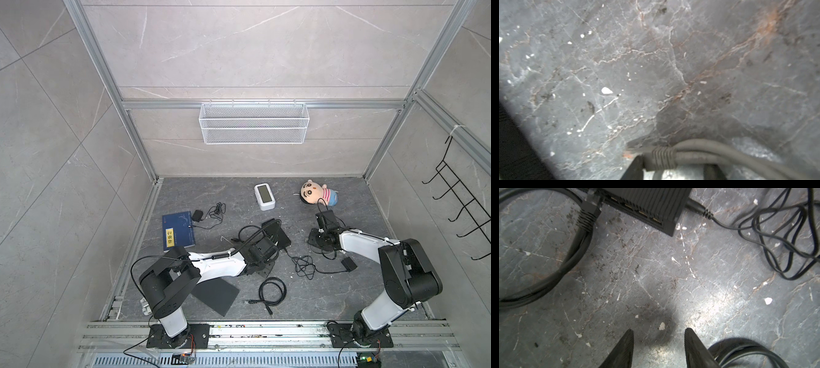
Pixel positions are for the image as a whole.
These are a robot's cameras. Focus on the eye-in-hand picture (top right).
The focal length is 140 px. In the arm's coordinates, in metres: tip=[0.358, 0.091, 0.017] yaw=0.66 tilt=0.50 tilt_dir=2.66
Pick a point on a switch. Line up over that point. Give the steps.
Switch: at (513, 152)
Spot straight below the gripper: (673, 162)
Gap right in the image: about -0.137 m
Gap up in the image: about -0.005 m (measured in the arm's xy plane; from this camera angle, the point appears above the landing spot)
Image right, in the arm's axes = (cos(yaw), sin(yaw)) = (cos(0.66), sin(0.66)) = (0.790, 0.613)
Image up, in the arm's axes = (-sin(yaw), cos(yaw)) = (-0.613, 0.790)
Move = gap right * image right + gap up * image up = -0.137 * (0.790, 0.613) + (-0.005) * (-0.613, 0.790) = (-0.105, -0.088) m
New position = tip + move = (0.358, 0.091) + (-0.105, -0.088) = (0.253, 0.003) m
Length of the move = sqrt((-0.105)^2 + (-0.088)^2) = 0.137 m
Already lined up (within 0.02 m)? 0.137 >= 0.02, so no
